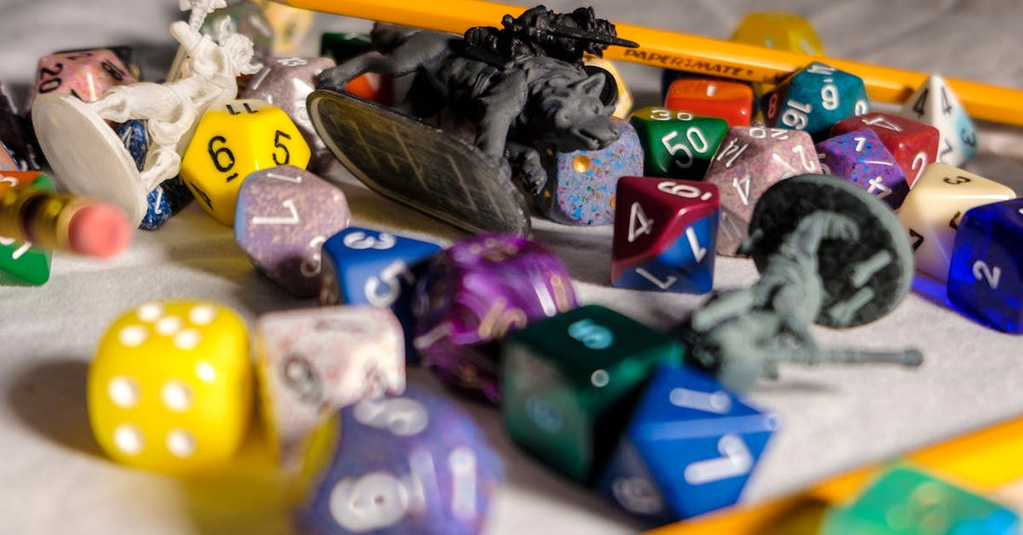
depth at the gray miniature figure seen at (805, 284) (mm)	204
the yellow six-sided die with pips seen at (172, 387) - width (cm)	2
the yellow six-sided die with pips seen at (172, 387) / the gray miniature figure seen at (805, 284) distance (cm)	8
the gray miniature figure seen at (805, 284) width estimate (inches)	1
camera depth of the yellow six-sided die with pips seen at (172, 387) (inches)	7
